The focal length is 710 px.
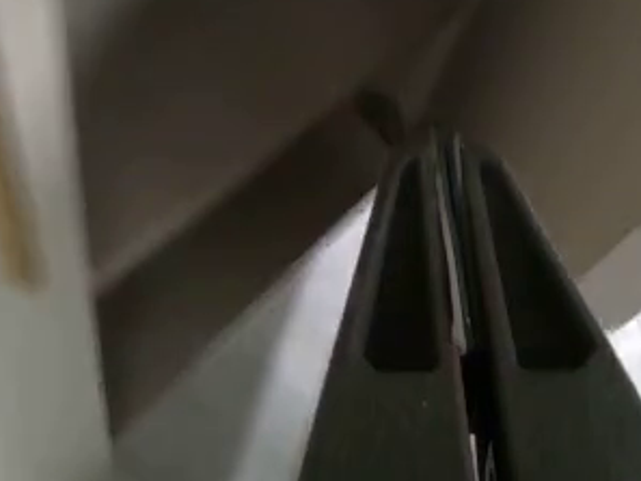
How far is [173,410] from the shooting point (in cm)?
72.1

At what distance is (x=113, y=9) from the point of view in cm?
44.9

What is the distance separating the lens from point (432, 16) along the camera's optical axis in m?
0.532

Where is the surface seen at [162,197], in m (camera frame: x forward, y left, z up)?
(0.396, 0.085, 0.024)

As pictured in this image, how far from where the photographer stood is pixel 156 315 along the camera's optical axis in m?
0.655

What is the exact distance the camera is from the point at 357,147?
738mm

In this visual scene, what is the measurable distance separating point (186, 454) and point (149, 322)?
14.7 cm

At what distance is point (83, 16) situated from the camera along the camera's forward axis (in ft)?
1.443

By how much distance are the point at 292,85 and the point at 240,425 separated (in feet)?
1.321

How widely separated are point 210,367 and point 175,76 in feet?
1.297

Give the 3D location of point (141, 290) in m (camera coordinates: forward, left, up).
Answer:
(0.659, 0.160, -0.044)

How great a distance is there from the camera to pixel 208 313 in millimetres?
674

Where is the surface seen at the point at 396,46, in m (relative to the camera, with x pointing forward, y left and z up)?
(0.504, -0.056, 0.142)

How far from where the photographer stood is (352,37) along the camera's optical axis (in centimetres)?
49.3

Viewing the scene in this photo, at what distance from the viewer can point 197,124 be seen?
42.3 centimetres
